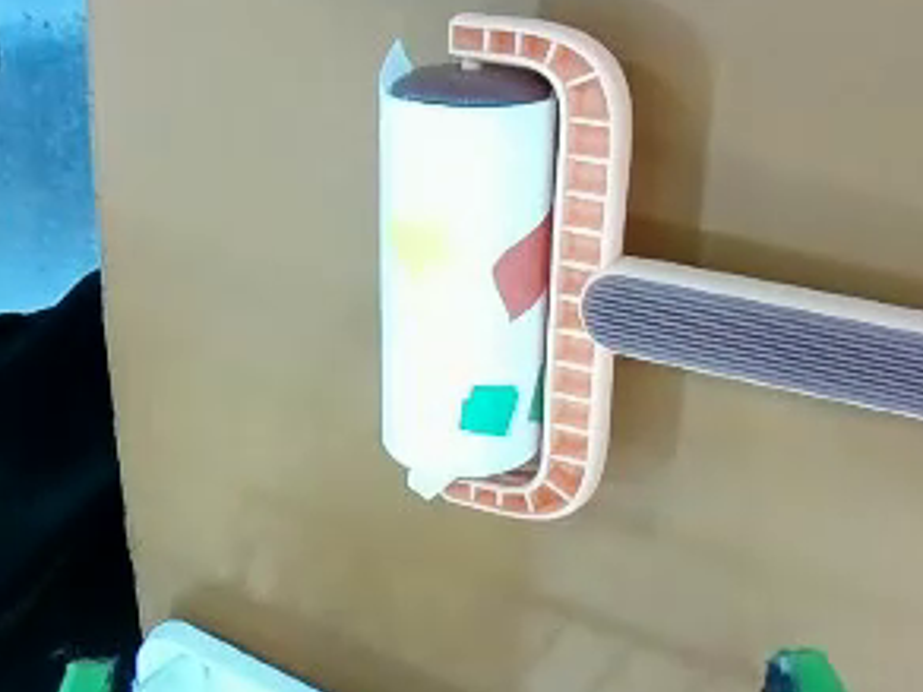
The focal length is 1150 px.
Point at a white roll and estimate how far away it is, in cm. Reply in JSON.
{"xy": [466, 143], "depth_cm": 26.2}
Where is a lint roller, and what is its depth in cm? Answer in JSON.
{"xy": [605, 308], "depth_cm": 28.2}
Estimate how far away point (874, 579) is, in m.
0.298
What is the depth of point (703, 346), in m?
0.274
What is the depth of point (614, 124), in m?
0.266
